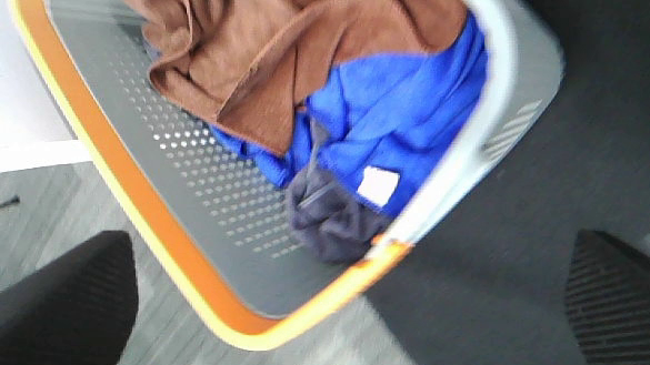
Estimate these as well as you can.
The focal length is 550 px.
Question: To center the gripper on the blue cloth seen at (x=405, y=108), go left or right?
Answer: I'm going with right.

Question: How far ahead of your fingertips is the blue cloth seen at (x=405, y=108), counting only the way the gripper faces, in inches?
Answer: I'd say 10.3 in.

